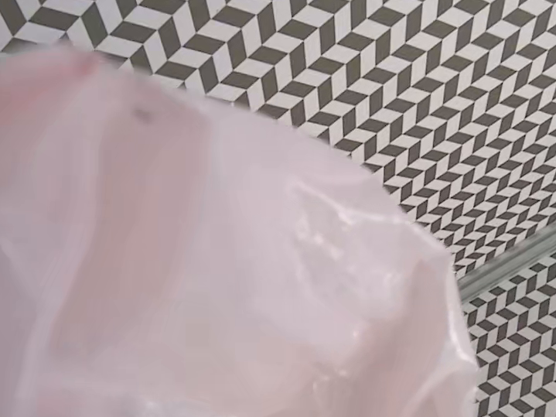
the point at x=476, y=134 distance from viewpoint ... 68.7 cm.
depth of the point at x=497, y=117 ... 67.1 cm.
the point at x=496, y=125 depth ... 68.0 cm.
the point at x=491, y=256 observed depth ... 89.0 cm.
